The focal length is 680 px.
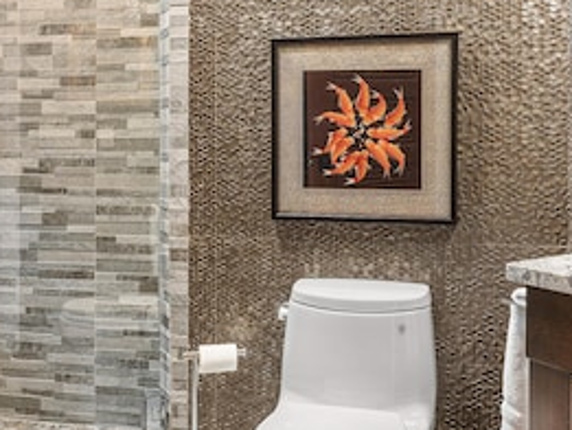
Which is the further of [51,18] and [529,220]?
[51,18]

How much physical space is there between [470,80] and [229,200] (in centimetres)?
84

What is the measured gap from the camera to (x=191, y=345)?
7.34 feet

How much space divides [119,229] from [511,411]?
1.65 m

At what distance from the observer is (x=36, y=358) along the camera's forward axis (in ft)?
9.33

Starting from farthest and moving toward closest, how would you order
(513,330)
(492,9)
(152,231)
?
(152,231)
(492,9)
(513,330)

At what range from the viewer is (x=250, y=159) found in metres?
2.16

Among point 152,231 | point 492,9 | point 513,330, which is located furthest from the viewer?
point 152,231

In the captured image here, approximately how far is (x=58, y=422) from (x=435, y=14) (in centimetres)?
212

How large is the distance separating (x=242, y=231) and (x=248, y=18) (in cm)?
68

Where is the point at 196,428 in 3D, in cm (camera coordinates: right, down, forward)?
(-27, 65, 218)

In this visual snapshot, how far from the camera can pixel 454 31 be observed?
76.7 inches

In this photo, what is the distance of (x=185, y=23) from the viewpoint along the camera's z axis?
2.15m

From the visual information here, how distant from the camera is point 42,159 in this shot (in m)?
2.79

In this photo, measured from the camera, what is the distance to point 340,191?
2095mm

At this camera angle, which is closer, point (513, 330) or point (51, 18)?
point (513, 330)

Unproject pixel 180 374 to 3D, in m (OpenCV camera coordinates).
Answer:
(-0.34, 0.51, 2.29)

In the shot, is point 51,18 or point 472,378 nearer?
point 472,378

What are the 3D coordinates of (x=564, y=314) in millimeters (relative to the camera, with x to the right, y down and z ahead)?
(439, 154, 1077)

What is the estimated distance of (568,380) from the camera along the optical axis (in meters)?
1.09

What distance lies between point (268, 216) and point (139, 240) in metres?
0.72

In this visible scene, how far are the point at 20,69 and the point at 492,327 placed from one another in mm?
2064

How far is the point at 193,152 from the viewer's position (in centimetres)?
220
